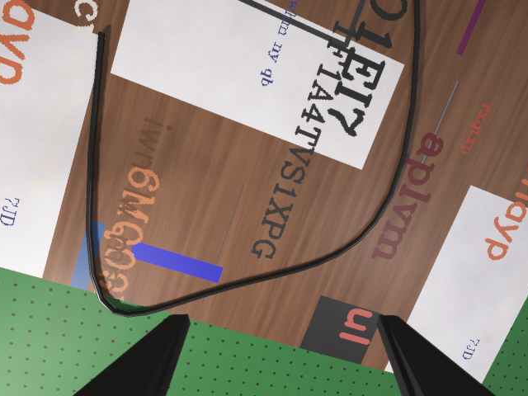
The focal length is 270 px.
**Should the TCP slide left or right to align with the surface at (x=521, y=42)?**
Right.

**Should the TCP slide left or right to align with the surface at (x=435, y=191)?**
Right.

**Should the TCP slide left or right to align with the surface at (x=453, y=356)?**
Right.

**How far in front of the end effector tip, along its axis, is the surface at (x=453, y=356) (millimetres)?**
74 millimetres.

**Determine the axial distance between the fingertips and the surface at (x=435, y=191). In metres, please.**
0.114 metres.

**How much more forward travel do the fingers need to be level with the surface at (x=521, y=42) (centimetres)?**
15.1 centimetres.

